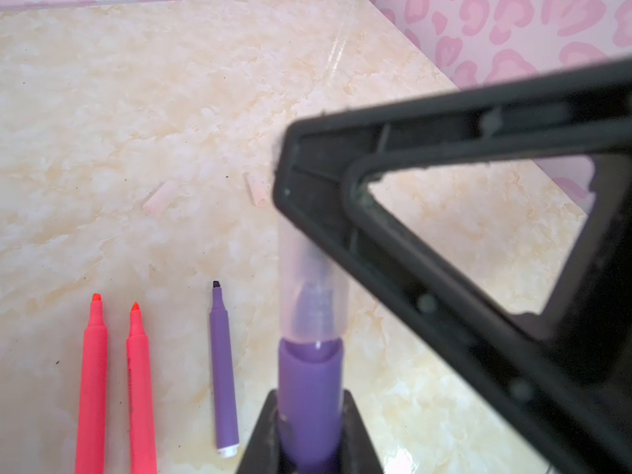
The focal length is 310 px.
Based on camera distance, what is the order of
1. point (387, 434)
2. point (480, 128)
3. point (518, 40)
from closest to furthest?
point (480, 128) < point (387, 434) < point (518, 40)

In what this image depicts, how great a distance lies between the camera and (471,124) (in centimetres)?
4.5

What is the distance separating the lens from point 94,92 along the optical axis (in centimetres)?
33.8

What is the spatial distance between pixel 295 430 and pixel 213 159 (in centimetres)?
32.4

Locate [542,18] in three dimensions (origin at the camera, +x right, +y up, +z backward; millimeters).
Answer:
(366, 330, -509)

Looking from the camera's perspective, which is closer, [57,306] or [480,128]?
[480,128]

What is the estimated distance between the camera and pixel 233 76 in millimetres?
419

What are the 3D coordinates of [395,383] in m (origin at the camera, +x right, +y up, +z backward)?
(0.072, -0.126, -0.292)

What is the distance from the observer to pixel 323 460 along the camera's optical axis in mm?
66

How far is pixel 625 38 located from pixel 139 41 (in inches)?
26.60

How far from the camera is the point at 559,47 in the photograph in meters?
0.510

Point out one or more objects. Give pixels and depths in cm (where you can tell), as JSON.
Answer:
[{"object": "purple pen", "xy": [310, 400], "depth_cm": 6.4}, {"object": "clear cap", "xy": [310, 284]}]

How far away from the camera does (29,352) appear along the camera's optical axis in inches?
8.64

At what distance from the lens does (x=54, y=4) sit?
399 millimetres

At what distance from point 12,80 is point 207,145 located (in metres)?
0.205

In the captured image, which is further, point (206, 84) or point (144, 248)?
point (206, 84)

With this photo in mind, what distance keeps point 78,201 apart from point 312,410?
0.311 m

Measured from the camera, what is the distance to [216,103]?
15.20 inches
